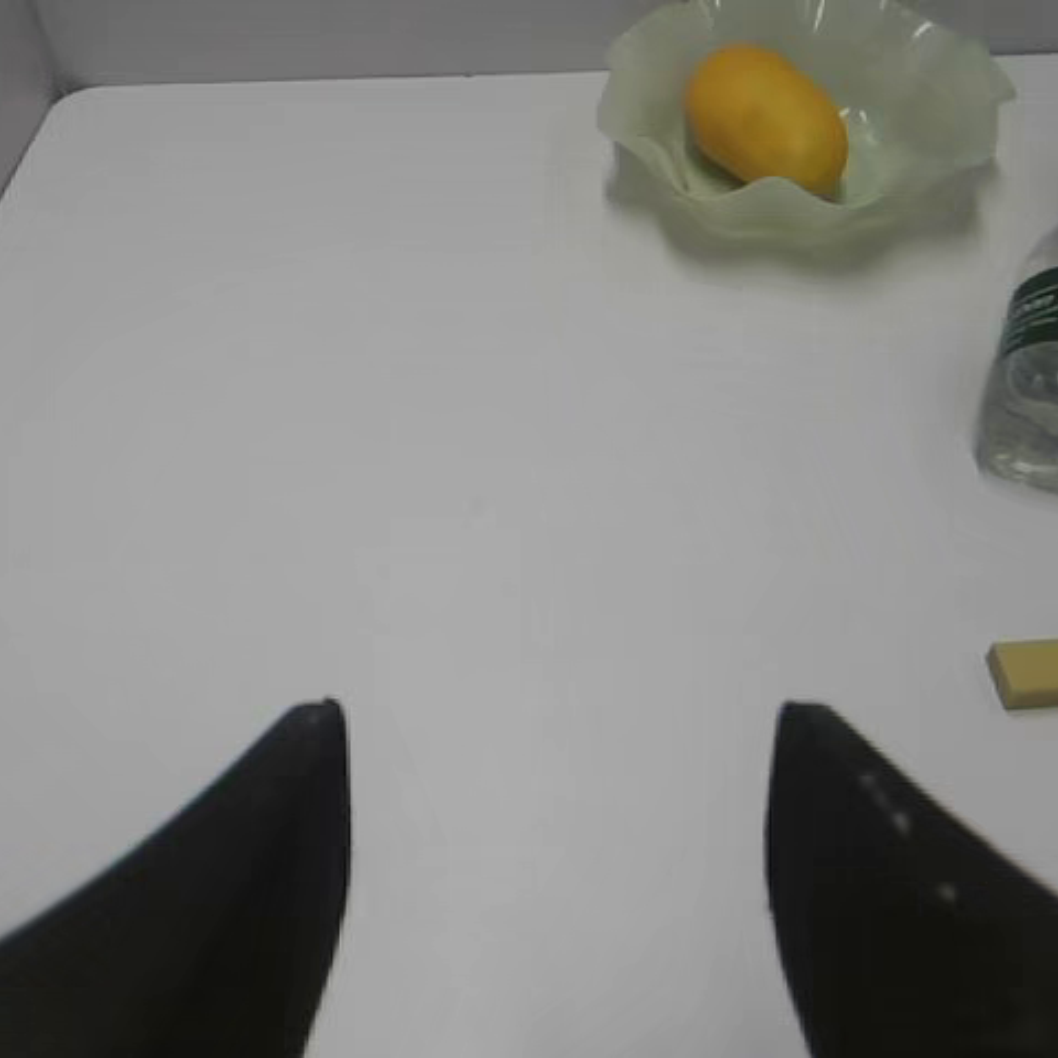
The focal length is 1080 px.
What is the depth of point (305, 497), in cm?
45.9
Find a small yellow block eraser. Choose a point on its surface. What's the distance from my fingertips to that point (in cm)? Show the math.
Where the fingertips would meet: pixel (555, 812), depth ~ 12.0 cm
Small yellow block eraser: pixel (1039, 673), depth ~ 38.0 cm
Ahead = object depth - fingertip depth = 38.0 - 12.0 = 26.0 cm
Right of the fingertips ~ 17.4 cm
Down from the fingertips ~ 2.8 cm
Total distance = sqrt(ahead**2 + right**2 + down**2) = sqrt(26.0**2 + 17.4**2 + 2.8**2) = 31.4 cm
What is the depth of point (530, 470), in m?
0.464
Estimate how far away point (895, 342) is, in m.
0.510
